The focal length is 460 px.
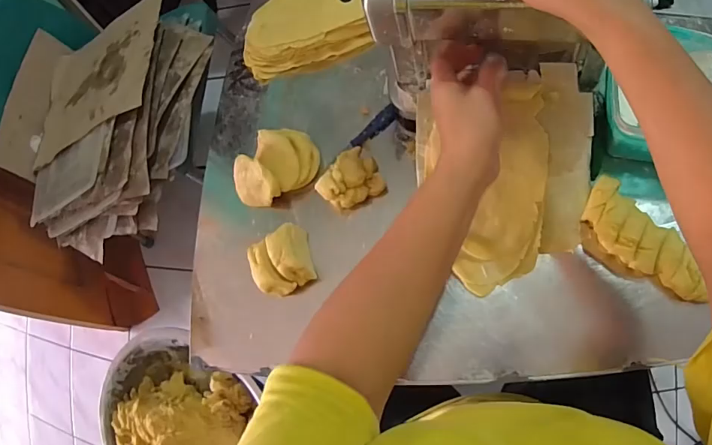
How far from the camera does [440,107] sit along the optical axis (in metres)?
0.36

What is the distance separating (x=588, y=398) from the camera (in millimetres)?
440

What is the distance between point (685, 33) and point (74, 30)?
1.53m

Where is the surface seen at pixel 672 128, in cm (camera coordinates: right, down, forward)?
(18.6, -5.6, 22.3)

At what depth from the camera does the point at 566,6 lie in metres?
0.25

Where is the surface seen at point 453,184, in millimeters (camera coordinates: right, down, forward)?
(72, -28, 335)

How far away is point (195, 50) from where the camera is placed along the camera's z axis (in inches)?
33.54

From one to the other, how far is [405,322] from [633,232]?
0.772 feet

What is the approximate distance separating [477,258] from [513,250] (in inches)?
1.43

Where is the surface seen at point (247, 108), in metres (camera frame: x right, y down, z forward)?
(-0.142, -0.139, 0.561)

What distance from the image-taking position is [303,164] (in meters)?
0.50

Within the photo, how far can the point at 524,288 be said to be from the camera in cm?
42.9

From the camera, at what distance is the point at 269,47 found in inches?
21.19

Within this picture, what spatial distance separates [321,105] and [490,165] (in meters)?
0.26

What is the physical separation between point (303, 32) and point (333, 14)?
0.144 feet

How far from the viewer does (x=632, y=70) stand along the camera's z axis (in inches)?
9.16

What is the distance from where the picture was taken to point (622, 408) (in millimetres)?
426
